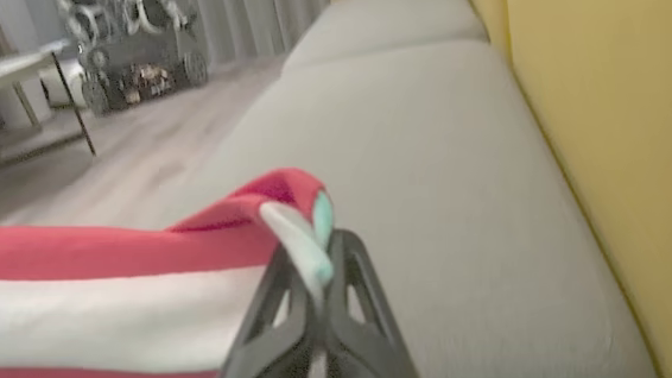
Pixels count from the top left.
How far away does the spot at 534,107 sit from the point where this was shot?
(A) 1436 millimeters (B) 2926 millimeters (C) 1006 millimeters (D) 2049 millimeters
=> C
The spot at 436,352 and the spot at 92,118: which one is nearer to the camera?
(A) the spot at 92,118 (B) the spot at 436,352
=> B
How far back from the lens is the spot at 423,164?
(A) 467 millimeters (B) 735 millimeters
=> B
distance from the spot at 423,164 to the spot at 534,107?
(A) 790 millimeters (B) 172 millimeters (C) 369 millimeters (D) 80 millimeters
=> C
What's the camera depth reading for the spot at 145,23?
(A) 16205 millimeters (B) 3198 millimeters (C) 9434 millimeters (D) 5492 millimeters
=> B
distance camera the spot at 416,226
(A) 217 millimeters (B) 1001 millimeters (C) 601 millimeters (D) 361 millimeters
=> C
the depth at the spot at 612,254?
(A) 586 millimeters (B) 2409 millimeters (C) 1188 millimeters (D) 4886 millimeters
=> A
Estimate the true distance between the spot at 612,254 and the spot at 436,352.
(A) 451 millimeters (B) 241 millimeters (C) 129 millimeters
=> B
